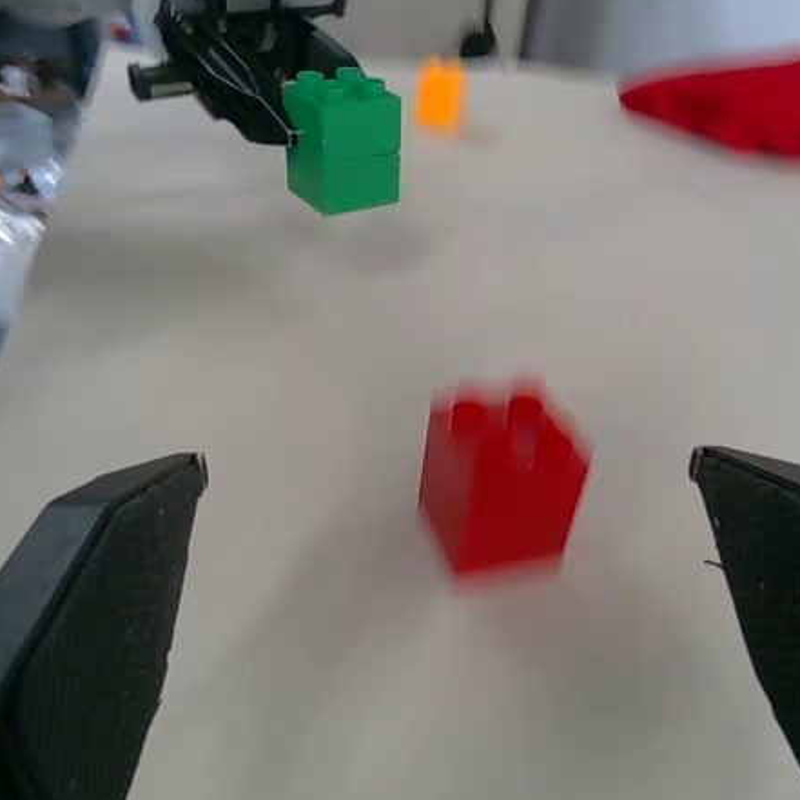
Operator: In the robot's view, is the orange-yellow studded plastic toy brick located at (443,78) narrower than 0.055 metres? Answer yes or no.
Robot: Yes.
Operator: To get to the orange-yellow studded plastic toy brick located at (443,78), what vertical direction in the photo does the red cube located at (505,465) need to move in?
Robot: Up.
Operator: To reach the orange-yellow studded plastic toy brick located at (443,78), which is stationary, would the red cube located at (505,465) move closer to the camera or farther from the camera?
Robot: Farther.
